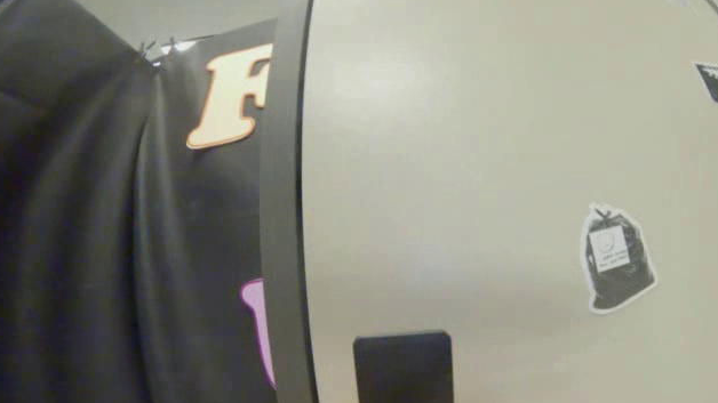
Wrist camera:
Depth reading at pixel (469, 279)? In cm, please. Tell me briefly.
It's 14.0 centimeters away.
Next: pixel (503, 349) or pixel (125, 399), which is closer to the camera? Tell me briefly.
Pixel (503, 349) is closer.
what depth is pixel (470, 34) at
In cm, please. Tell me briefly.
It's about 19.6 centimeters away.
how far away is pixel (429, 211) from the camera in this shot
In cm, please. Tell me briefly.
Depth: 14.9 centimeters.
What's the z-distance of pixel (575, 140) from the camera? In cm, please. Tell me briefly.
It's 17.7 centimeters away.
